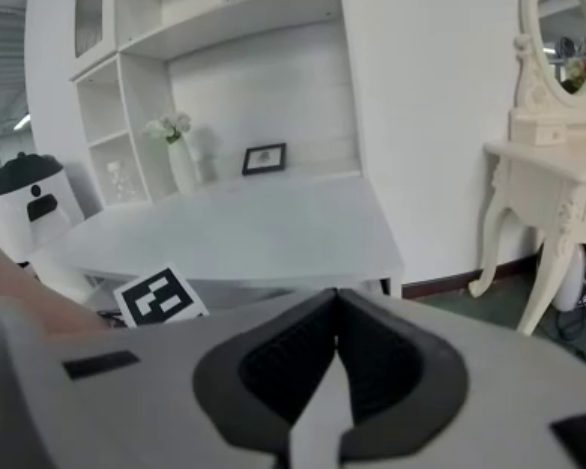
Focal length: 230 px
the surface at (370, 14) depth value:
47.4 cm.
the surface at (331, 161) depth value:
72.5 cm.
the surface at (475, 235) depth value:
84.3 cm.
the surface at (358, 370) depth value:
9.8 cm.
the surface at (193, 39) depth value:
55.4 cm.
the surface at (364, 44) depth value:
53.4 cm.
